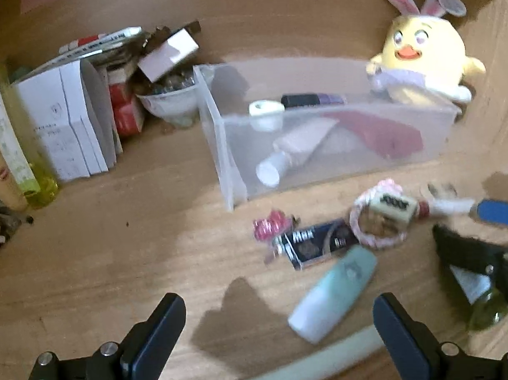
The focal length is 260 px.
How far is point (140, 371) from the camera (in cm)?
6.2
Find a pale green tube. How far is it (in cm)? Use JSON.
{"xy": [334, 296], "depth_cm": 14.0}
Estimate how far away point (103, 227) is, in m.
0.185
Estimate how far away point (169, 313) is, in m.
0.090
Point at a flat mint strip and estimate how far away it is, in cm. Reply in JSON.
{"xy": [305, 372], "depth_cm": 11.2}
